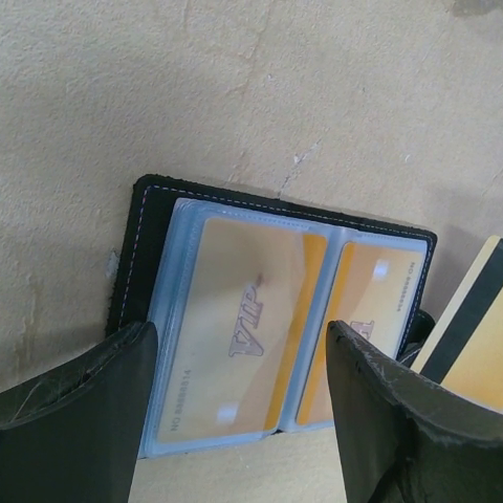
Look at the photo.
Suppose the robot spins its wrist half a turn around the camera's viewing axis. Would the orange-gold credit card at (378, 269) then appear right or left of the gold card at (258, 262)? Left
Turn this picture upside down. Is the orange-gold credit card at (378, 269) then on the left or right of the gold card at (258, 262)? Left
